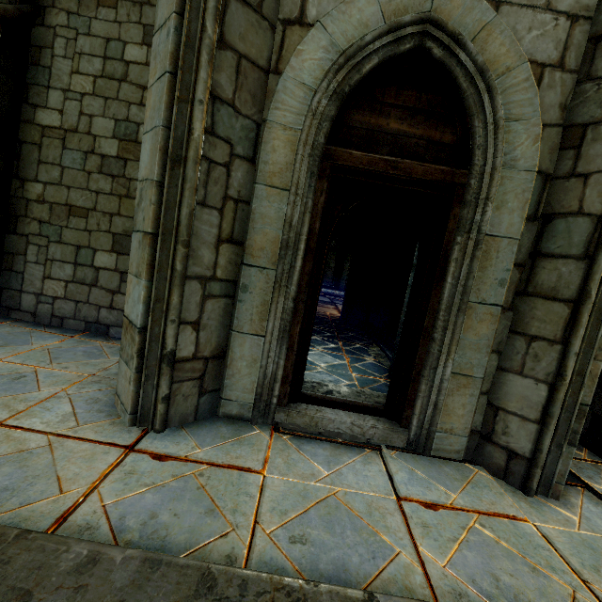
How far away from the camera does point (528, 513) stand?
8.43ft

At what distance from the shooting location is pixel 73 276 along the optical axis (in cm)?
489

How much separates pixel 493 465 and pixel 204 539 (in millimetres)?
2781

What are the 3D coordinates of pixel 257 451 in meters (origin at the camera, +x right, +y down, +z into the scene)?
(-0.39, 1.34, 2.67)

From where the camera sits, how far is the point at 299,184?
2803mm

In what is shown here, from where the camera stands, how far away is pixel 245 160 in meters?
2.74

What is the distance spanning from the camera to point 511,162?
2.75 metres

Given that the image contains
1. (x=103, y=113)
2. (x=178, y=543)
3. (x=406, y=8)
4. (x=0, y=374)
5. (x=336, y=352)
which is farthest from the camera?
(x=336, y=352)

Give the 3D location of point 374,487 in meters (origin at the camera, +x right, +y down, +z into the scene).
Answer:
(0.62, 1.58, 2.54)

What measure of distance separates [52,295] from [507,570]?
6.44 m

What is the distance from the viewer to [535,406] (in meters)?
2.79

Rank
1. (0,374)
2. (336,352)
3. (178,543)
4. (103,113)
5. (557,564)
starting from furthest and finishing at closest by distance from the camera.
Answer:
(336,352)
(103,113)
(0,374)
(557,564)
(178,543)

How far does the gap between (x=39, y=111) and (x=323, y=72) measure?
4.90m

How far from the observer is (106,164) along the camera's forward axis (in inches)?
189

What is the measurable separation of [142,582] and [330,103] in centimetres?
355

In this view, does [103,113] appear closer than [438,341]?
No

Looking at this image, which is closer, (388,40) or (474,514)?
(474,514)

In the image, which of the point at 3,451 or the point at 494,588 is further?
the point at 3,451

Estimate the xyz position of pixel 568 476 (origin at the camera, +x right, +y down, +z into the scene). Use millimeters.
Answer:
(2851, 1869, 3207)

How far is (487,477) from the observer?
291cm

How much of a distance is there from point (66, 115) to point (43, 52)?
1011 millimetres

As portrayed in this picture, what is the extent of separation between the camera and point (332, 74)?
8.63 feet

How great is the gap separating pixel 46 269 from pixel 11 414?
320 cm
